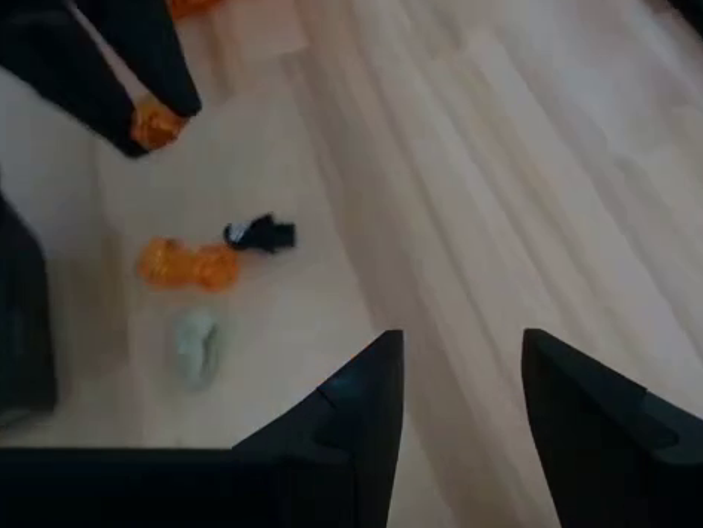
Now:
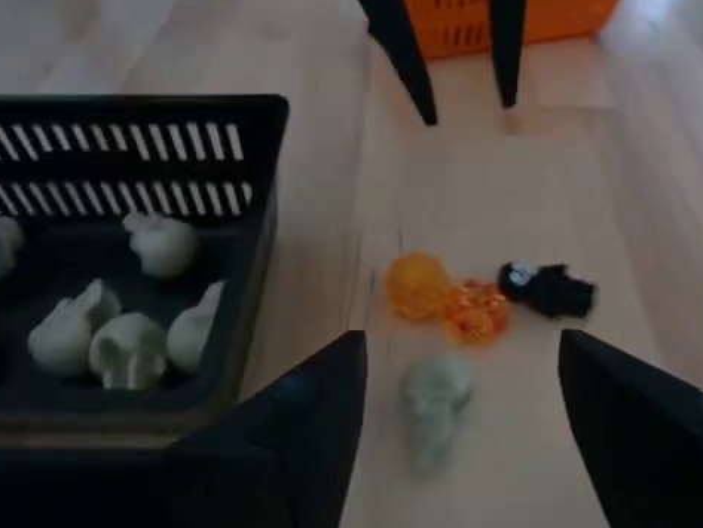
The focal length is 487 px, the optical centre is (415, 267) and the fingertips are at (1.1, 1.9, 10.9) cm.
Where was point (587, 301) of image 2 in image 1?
[291, 237]
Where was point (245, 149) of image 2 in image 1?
out of view
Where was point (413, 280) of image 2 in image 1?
[158, 262]
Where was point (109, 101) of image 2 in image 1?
out of view
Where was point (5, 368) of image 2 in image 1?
out of view
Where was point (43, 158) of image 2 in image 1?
out of view
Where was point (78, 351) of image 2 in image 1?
out of view
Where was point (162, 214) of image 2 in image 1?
out of view
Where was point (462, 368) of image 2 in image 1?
[206, 313]
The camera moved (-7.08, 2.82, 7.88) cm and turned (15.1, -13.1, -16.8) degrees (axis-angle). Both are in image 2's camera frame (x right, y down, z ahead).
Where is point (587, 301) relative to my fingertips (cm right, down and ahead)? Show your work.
In image 1: (291, 237)
Lens distortion: small
With the camera's turn undone = (291, 237) rotated by (-15.1, 13.1, 16.8) degrees = (398, 346)
Parallax in x = 398 - 587 = -189 px
Pixels from centre = 398 - 415 = -17 px
Depth = (focal length * move right - pixels from centre * move ahead) / parallax = (487 * (-7.08) - (-17) * 7.88) / (-189) = (-3447.96 - (-133.96)) / (-189) = -3314 / (-189) = 17.5 cm
Right of the camera = (x - centre x) * depth / focal length = (587 - 415) * 17.5 / 487 = 6.2 cm
Down from the camera = (y - centre y) * depth / focal length = (301 - 267) * 17.5 / 487 = 1.2 cm
Offset = (right, down, depth) - fingertips = (6.2, 1.2, 17.5) - (1.1, 1.9, 10.9) = (5.1, -0.7, 6.6) cm
Between the fingers? no
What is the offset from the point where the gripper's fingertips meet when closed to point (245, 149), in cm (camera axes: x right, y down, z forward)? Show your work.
In image 1: out of view, so can't triangulate
Depth ~ 17.5 cm
Right of the camera = (x - centre x) * depth / focal length = (245 - 415) * 17.5 / 487 = -6.1 cm
Down from the camera = (y - centre y) * depth / focal length = (149 - 267) * 17.5 / 487 = -4.2 cm
Offset = (right, down, depth) - fingertips = (-6.1, -4.2, 17.5) - (1.1, 1.9, 10.9) = (-7.2, -6.1, 6.6) cm
Between the fingers? no
